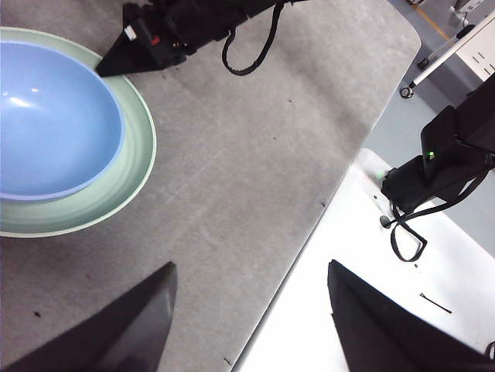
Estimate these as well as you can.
- How far does the arm still need to advance before the fingertips are even with the bowl at 50,120? (Unit: cm) Return JSON.
- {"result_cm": 20.6}
- Tell me the gap between the fingertips and the plate at 136,159. (Unit: cm) Return JSON.
- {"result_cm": 23.7}
- How should I move — left/right, up/down — so the gripper aims at the bowl at 50,120? (Unit: cm) Return JSON. Use signs: + is right and down.
- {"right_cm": -17.9, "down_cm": -1.7}
